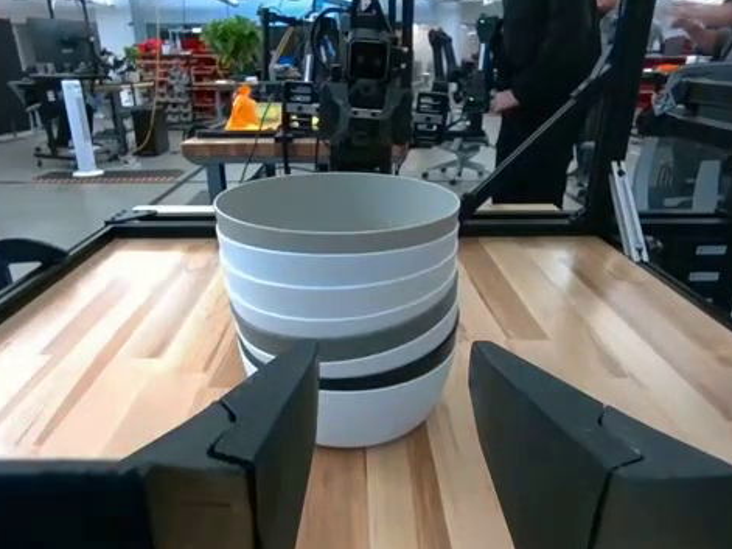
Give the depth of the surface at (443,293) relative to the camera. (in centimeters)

32.3 centimeters

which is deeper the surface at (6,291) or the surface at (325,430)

The surface at (6,291)

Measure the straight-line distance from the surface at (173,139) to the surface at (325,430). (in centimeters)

596.6 centimeters

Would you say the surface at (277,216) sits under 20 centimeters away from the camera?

No

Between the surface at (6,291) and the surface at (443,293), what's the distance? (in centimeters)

49.4 centimeters

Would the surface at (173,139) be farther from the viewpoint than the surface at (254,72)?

Yes

